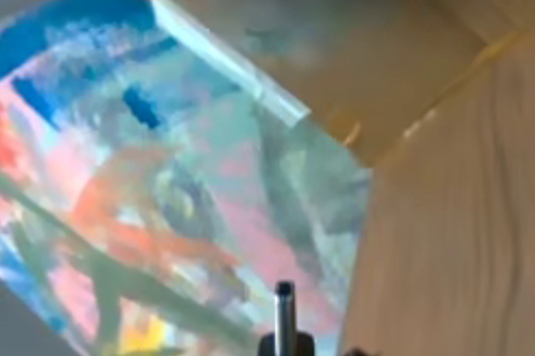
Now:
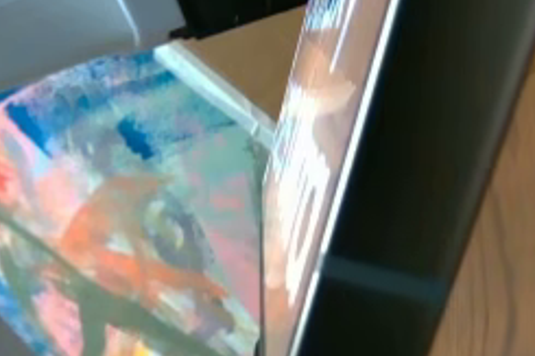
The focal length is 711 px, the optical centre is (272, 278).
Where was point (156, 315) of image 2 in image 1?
[169, 287]
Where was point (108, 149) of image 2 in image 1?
[114, 120]
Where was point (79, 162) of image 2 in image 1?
[87, 134]
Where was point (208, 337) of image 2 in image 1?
[222, 307]
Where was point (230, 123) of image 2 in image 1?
[234, 88]
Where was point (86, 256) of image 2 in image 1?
[97, 229]
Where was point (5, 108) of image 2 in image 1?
[11, 82]
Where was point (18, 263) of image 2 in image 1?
[31, 238]
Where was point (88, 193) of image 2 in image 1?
[97, 165]
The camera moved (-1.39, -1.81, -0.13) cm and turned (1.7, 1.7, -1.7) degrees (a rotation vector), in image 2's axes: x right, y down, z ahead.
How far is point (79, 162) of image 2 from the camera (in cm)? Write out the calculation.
Match in image 1: (87, 134)
Lens distortion: small
Without the rotation = (87, 134) rotated by (-1.7, -1.7, 1.7) degrees = (69, 149)
Shift in y = 149 - 162 = -13 px
Pixels from centre = 149 - 278 = -129 px
Depth = (focal length · move down - pixels from centre · move ahead) / shift = (711 · (-1.81) - (-129) · (-0.13)) / (-13) = (-1286.91 - 16.77) / (-13) = -1303.68 / (-13) = 100.3 cm
